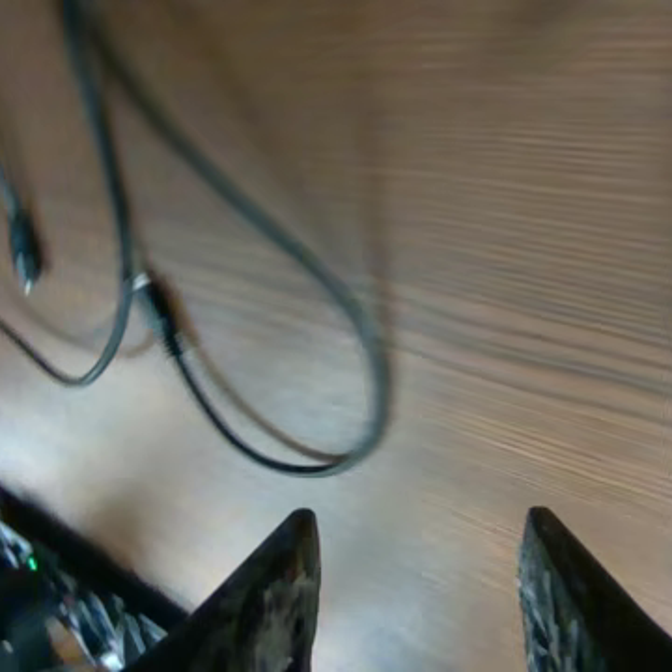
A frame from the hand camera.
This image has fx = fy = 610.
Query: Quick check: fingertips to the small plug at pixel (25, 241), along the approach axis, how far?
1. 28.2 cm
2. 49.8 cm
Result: 1
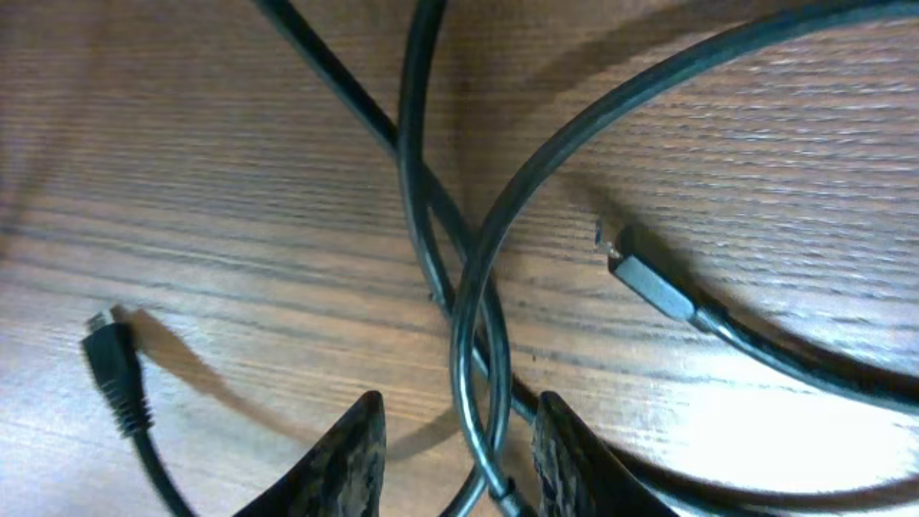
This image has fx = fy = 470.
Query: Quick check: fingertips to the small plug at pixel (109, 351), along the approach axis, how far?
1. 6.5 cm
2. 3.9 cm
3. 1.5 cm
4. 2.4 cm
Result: 1
